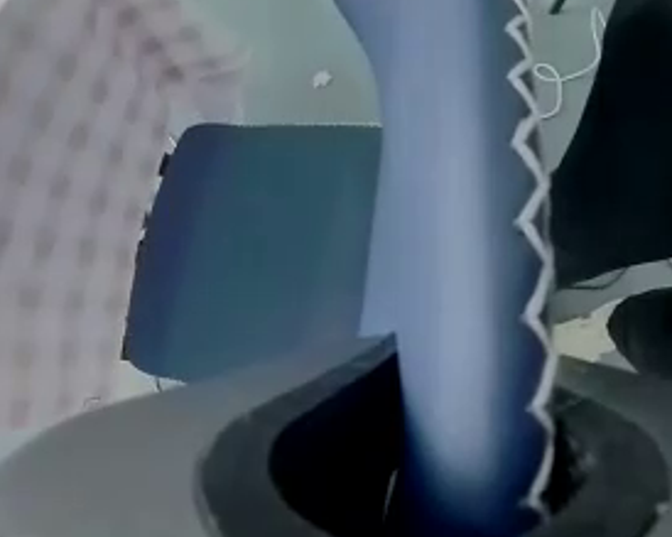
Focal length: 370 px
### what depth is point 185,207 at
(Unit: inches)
Roughly 23.0 in.

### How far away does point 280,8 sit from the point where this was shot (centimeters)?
Roughly 117.3 cm from the viewpoint.

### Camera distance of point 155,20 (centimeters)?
About 50.8 cm from the camera.

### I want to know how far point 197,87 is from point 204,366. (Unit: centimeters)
Estimated: 49.9 cm.

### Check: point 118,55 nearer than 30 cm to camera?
no

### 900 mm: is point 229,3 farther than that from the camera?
yes

